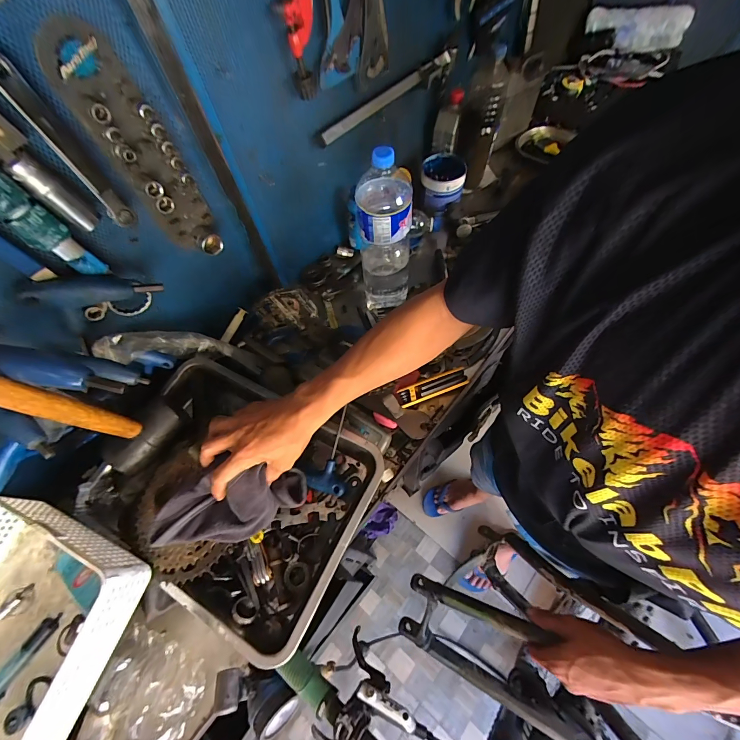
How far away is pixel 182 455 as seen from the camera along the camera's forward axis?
19.53 inches

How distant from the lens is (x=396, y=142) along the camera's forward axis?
768 millimetres

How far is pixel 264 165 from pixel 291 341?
0.31m

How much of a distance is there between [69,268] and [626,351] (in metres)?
0.56

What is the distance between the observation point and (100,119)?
34.8cm

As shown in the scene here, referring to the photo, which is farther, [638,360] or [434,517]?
[434,517]

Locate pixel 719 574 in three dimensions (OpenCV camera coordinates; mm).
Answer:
(228, 133, 224)

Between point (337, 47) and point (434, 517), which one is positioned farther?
point (434, 517)

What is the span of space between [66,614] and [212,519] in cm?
22.7

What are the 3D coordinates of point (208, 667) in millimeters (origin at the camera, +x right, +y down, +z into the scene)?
(-218, 401, 464)

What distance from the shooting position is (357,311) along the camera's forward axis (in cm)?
72.8

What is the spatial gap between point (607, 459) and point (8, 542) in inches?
28.97

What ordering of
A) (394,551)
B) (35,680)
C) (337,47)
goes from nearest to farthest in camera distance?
(35,680), (337,47), (394,551)

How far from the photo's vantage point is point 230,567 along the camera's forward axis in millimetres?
461

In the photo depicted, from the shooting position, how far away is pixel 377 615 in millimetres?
1149

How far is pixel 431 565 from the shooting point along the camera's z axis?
121.9 centimetres

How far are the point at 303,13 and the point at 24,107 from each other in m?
0.34

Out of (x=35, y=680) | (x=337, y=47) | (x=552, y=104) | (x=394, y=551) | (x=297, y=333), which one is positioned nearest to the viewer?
(x=35, y=680)

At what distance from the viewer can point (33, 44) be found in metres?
0.30

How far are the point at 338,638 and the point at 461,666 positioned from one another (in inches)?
32.64

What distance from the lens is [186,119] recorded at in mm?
424

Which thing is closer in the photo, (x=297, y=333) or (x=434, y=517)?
(x=297, y=333)

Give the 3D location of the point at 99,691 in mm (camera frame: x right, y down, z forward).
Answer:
(-329, 391, 418)
